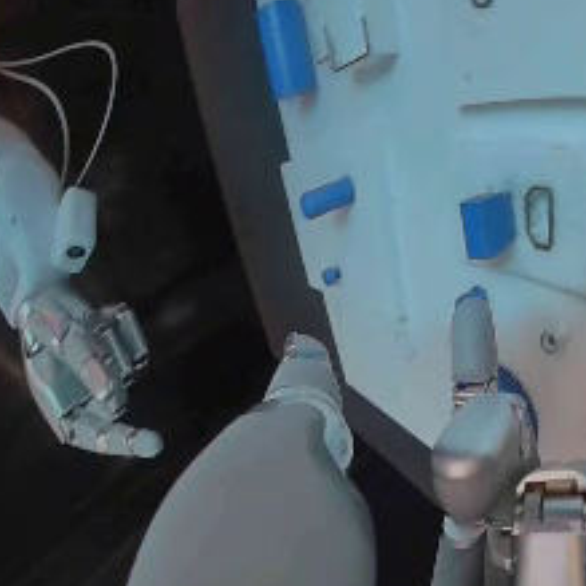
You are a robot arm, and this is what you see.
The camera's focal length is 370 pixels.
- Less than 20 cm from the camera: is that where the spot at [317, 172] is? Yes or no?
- no
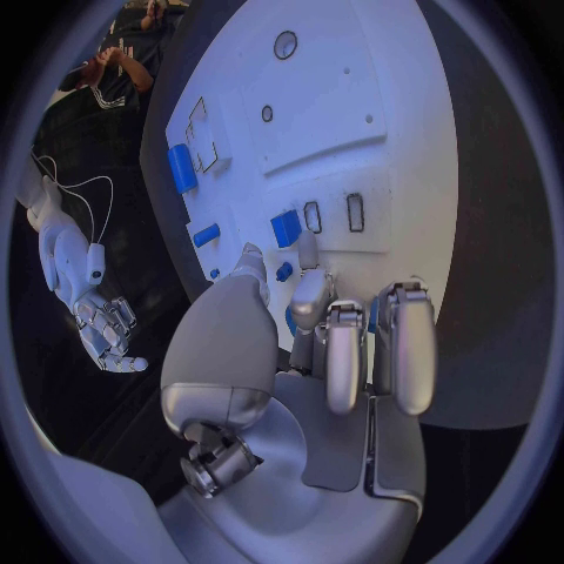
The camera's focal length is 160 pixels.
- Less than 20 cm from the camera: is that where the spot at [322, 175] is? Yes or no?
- yes
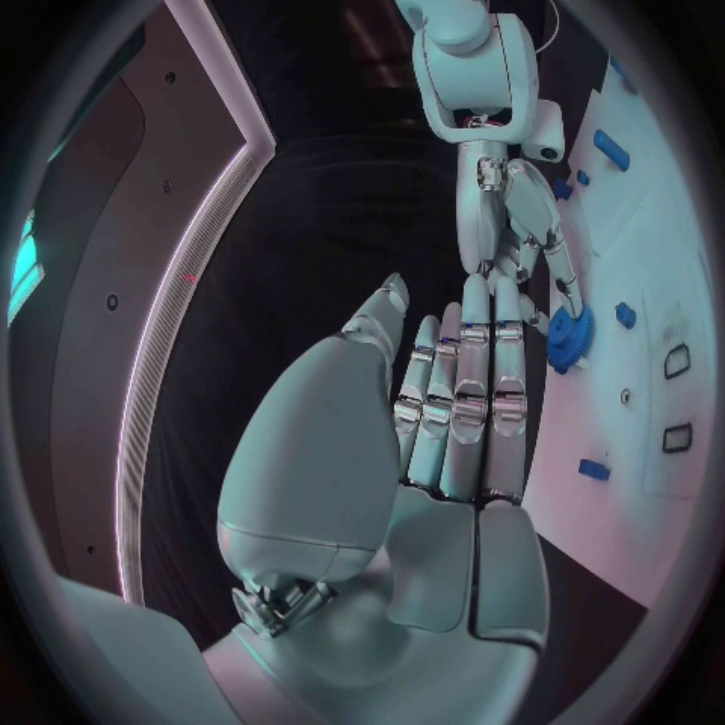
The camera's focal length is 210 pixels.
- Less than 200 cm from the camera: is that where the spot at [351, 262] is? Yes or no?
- yes
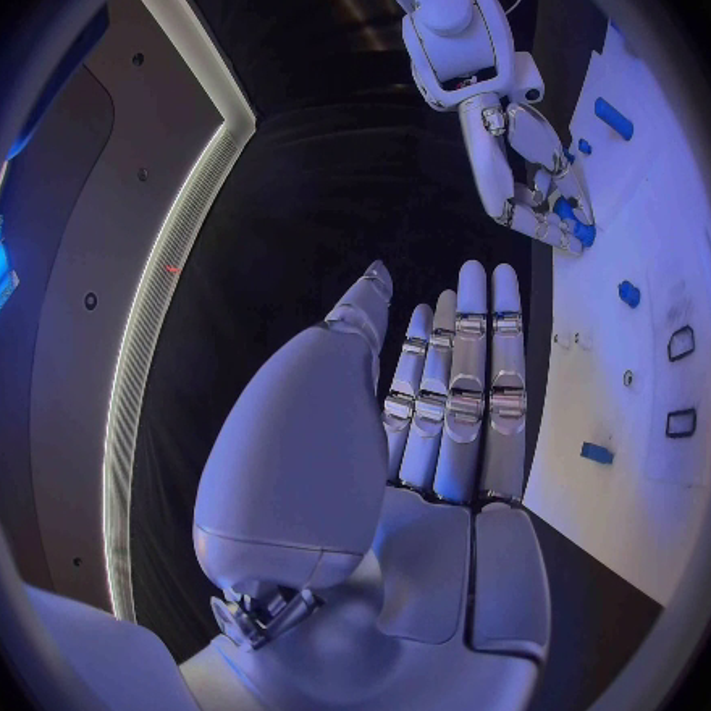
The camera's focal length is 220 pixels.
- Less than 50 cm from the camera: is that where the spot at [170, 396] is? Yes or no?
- no
